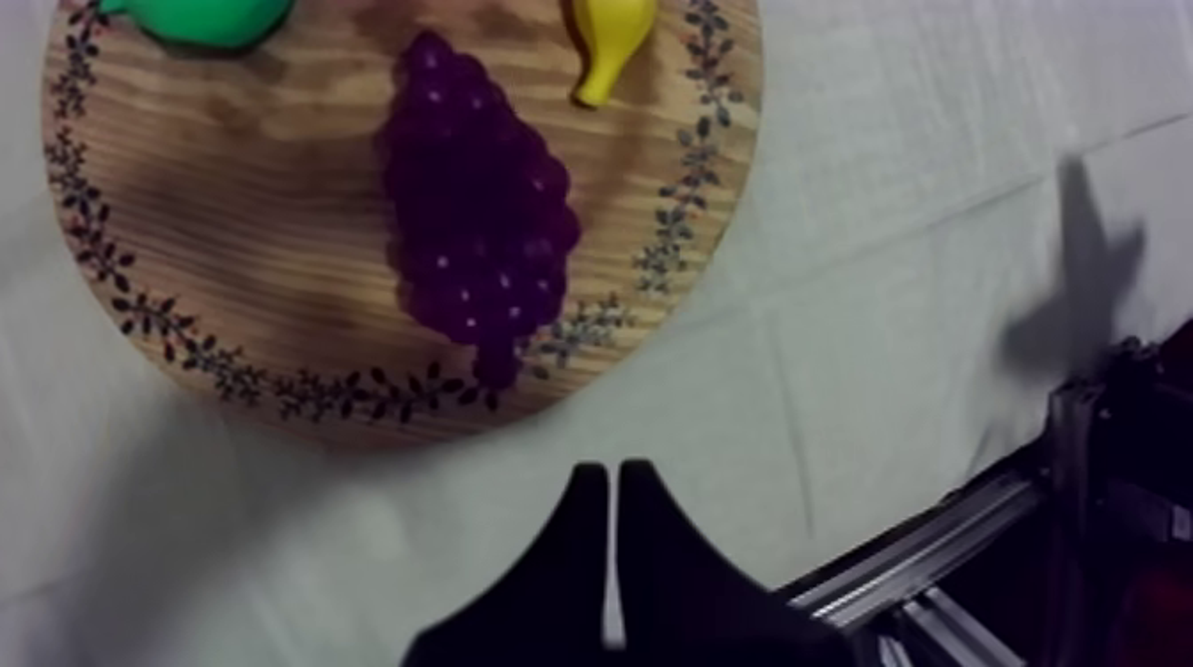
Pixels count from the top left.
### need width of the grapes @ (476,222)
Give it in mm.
63 mm

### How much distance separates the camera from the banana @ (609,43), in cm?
25.9 cm

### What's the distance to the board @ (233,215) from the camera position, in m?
0.258 m

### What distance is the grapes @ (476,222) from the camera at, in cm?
23.0 cm

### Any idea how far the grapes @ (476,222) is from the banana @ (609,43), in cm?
9.6 cm

